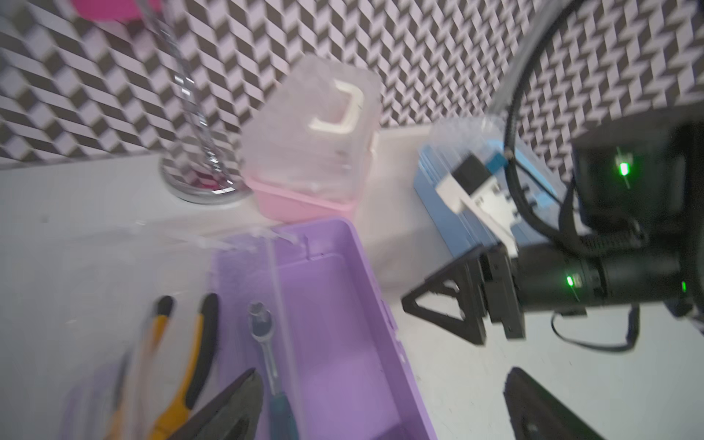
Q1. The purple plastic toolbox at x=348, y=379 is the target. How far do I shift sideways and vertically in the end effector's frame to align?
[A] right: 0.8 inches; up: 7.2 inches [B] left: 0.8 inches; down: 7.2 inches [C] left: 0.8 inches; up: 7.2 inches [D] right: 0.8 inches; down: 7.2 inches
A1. [B] left: 0.8 inches; down: 7.2 inches

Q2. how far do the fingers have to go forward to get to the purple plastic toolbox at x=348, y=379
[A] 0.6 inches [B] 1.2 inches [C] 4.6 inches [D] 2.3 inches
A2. [C] 4.6 inches

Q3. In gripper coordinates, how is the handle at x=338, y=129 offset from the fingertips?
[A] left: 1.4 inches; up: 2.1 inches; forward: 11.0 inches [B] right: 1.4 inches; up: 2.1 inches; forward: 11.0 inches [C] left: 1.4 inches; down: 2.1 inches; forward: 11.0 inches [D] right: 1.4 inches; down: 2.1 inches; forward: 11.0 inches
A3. [A] left: 1.4 inches; up: 2.1 inches; forward: 11.0 inches

